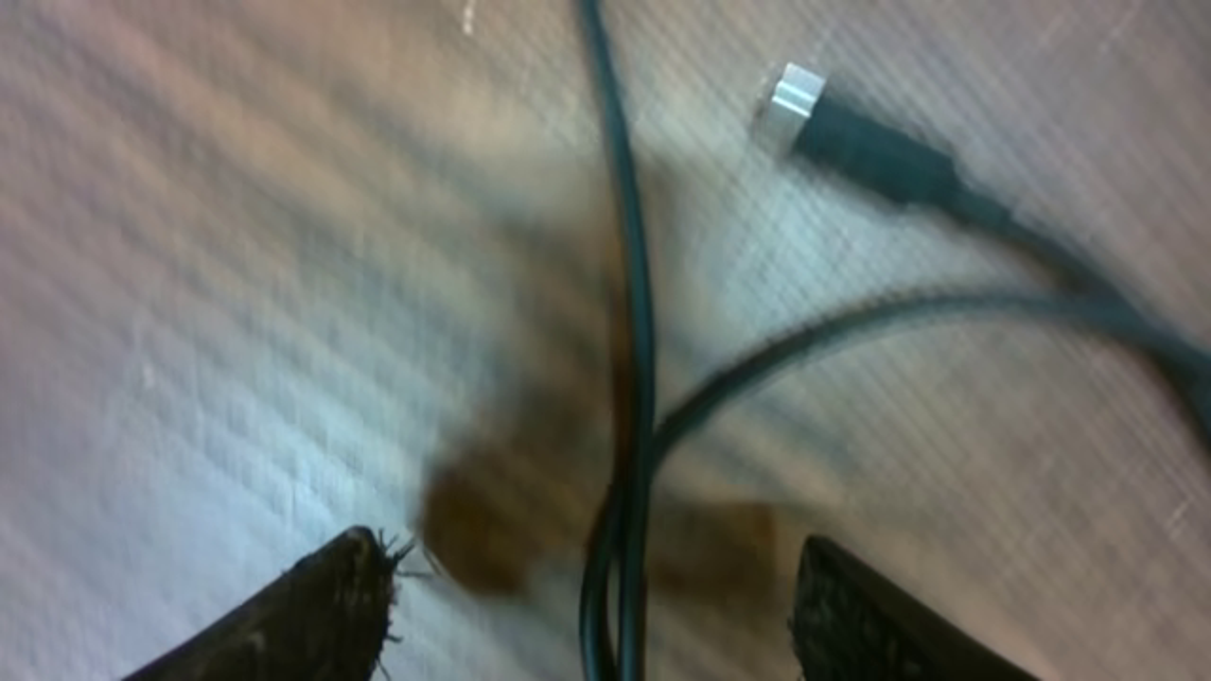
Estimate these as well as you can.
approx. length of the silver-tipped plug = 0.014 m
